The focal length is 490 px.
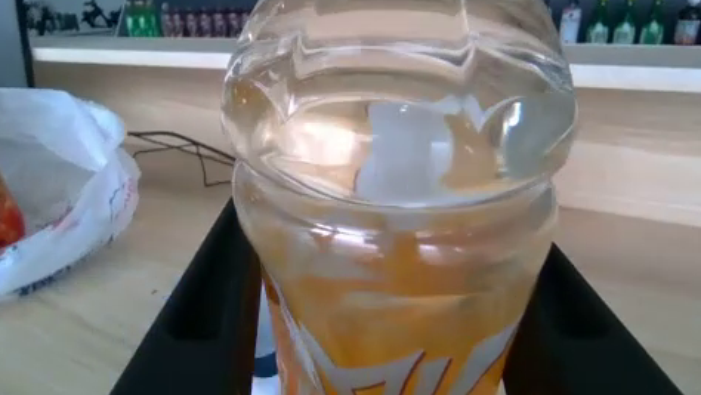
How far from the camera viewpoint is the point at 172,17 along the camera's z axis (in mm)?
2073

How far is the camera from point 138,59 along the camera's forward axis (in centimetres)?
63.3

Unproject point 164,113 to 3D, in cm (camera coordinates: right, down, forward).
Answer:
(-29.7, -13.5, 77.2)

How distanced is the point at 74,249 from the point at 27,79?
1.298 ft

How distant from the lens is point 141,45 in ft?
2.220

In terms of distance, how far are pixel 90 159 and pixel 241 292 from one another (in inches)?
21.37

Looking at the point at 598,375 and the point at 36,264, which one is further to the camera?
the point at 36,264

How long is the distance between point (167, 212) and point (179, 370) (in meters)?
0.555

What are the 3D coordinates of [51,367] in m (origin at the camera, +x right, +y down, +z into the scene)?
(-0.224, 0.128, 0.352)

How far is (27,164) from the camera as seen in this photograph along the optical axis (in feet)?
1.850

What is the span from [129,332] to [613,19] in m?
1.766

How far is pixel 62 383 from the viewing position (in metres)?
0.336

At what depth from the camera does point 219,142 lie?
2.471 feet

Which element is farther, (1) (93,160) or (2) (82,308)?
(1) (93,160)

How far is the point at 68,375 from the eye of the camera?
345 millimetres

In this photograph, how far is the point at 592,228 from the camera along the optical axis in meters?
0.505

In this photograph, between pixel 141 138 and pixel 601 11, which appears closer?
pixel 141 138

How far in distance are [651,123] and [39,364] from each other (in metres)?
0.578

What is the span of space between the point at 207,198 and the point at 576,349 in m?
0.588

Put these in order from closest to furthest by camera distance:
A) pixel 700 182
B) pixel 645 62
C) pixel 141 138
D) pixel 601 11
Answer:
pixel 645 62
pixel 700 182
pixel 141 138
pixel 601 11

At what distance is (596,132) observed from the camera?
506mm

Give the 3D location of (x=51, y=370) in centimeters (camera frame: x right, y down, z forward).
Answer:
(-22.2, 12.9, 34.9)

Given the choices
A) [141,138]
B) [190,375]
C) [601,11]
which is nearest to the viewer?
[190,375]
